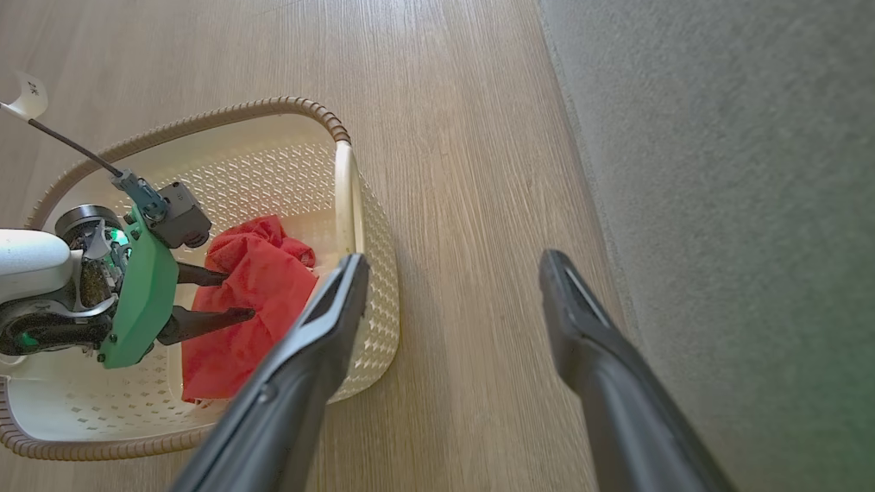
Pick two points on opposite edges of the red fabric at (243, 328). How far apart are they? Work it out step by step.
Actual size ≈ 16.5 cm
Edges: (224, 397), (276, 217)
Size in pixels = √((276 − 224)² + (397 − 217)²) = 187 px
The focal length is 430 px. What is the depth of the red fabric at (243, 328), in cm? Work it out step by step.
Distance from the camera = focal length × actual size ÷ size in pixels = 430 × 16.5 ÷ 187 = 37.9 cm
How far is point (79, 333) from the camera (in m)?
0.240
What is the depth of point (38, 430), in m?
0.298
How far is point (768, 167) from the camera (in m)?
0.096
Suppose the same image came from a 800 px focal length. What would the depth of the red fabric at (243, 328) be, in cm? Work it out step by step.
Distance from the camera = focal length × actual size ÷ size in pixels = 800 × 16.5 ÷ 187 = 70.6 cm
